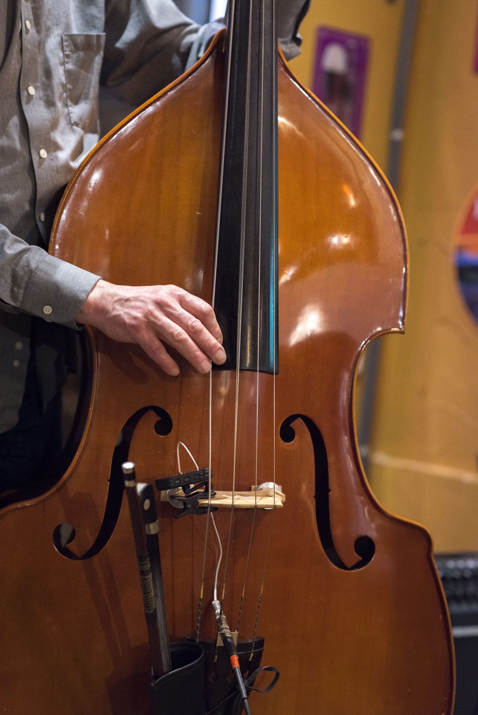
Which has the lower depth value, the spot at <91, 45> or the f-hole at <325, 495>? the f-hole at <325, 495>
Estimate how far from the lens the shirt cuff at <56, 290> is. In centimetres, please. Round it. approximately 101 cm
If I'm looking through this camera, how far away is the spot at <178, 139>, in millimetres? approximately 1085 mm
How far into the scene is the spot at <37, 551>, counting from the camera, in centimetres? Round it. approximately 96 cm
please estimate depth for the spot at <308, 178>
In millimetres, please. approximately 1128 mm
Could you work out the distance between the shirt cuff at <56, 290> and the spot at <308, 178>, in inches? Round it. approximately 16 in
